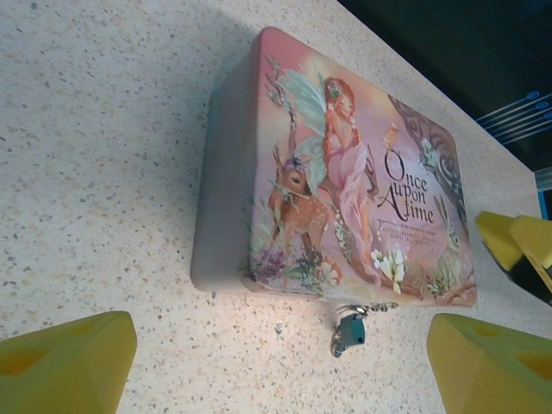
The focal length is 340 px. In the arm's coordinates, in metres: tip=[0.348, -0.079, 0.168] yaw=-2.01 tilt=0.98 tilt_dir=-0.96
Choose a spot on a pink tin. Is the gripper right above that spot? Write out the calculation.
Pink tin: pixel (345, 172)
Spot straight below the gripper: (134, 324)
Error right in the image ≈ 0.107 m
Error up in the image ≈ 0.102 m
Image right, in the arm's axes = (cos(yaw), sin(yaw)) = (cos(-2.01), sin(-2.01)) = (-0.425, -0.905)
Image up, in the arm's axes = (-sin(yaw), cos(yaw)) = (0.905, -0.425)
Move = error right · image right + error up · image up = 0.107 · (-0.425, -0.905) + 0.102 · (0.905, -0.425) = (0.047, -0.140) m
New position = tip + move = (0.348, -0.079) + (0.047, -0.140) = (0.395, -0.219) m
Length of the move = √(0.047² + (-0.140)²) = 0.148 m
Lined up (within 0.02 m)? 0.148 ≥ 0.02, so no
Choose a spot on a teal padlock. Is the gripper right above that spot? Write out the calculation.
Teal padlock: pixel (349, 331)
Spot straight below the gripper: (134, 324)
Error right in the image ≈ 0.169 m
Error up in the image ≈ -0.005 m
Image right, in the arm's axes = (cos(yaw), sin(yaw)) = (cos(-2.01), sin(-2.01)) = (-0.425, -0.905)
Image up, in the arm's axes = (-sin(yaw), cos(yaw)) = (0.905, -0.425)
Move = error right · image right + error up · image up = 0.169 · (-0.425, -0.905) + (-0.005) · (0.905, -0.425) = (-0.076, -0.151) m
New position = tip + move = (0.348, -0.079) + (-0.076, -0.151) = (0.272, -0.230) m
Length of the move = √((-0.076)² + (-0.151)²) = 0.169 m
Lined up (within 0.02 m)? 0.169 ≥ 0.02, so no
